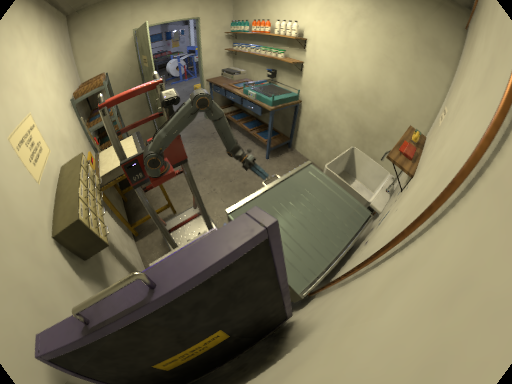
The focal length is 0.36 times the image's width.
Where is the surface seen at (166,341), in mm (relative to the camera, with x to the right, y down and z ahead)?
(-198, 331, 283)

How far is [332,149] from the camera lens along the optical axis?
2.358 meters

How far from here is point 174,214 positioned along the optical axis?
208.1 cm

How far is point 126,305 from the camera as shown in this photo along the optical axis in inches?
8.78

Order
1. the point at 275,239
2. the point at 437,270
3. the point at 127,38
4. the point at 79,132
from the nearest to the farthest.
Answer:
the point at 437,270, the point at 275,239, the point at 79,132, the point at 127,38

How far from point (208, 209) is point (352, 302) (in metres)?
1.996

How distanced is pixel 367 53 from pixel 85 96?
2918 mm

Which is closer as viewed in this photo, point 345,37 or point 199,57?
point 345,37

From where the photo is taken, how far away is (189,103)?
0.806 meters

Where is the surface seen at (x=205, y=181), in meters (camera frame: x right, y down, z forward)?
(-0.681, -0.142, 2.438)

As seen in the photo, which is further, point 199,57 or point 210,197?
point 199,57

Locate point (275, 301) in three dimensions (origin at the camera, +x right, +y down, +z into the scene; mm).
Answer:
(59, 331, 492)

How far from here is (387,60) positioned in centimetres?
116.2

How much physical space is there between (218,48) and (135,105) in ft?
5.809

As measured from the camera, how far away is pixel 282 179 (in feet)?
3.955

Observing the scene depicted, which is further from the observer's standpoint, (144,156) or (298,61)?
(298,61)

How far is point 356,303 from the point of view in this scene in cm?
29.1

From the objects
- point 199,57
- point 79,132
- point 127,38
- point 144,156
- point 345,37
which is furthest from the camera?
point 199,57

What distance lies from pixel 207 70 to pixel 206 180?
2112 millimetres

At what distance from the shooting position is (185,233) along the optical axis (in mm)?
1730

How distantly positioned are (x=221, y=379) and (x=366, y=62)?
8.281 feet

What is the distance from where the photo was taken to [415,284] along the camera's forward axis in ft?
0.509

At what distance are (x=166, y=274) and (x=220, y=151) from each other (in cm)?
272.7
